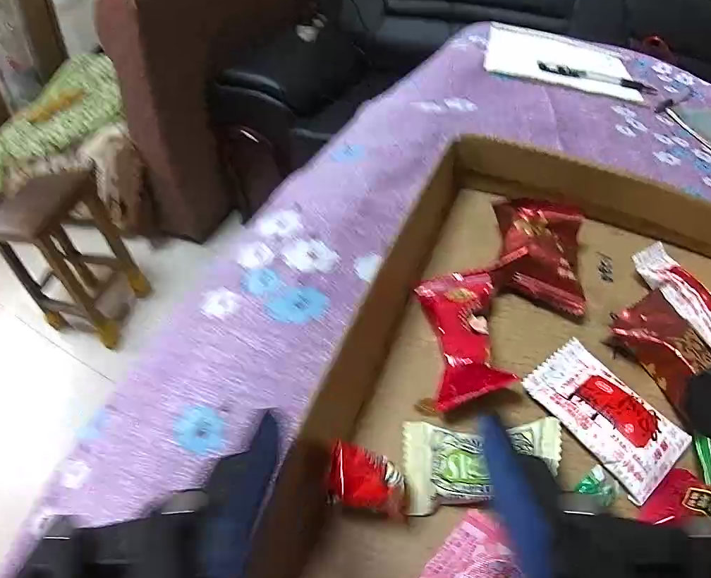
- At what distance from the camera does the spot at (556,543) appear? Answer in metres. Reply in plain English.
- Relative to the camera, the spot at (556,543) sits at a depth of 0.062 m.
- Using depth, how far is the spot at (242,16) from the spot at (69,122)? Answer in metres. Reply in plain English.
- The segment joining the spot at (242,16) and the spot at (69,122) has a length of 0.871 m.
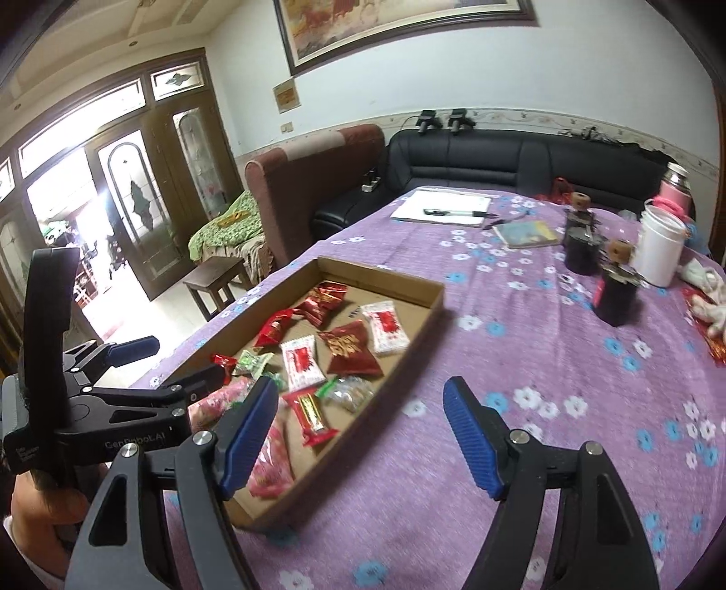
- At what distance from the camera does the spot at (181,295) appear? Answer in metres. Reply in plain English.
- Relative to the camera, the spot at (181,295) sits at a depth of 2.296 m.
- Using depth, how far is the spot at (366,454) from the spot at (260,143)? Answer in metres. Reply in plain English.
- The segment joining the spot at (366,454) and the spot at (260,143) has a length of 3.146 m.
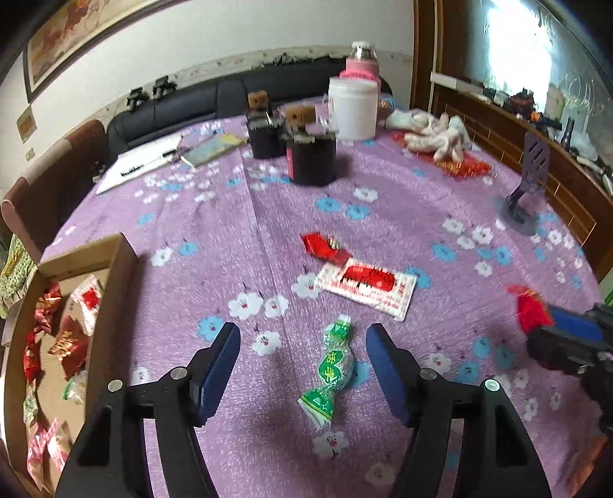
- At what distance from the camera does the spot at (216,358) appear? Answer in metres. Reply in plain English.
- Relative to the camera, the spot at (216,358) sits at a depth of 0.085 m.
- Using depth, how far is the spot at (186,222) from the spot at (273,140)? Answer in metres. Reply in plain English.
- The segment joining the spot at (186,222) and the spot at (273,140) has a length of 0.169 m.
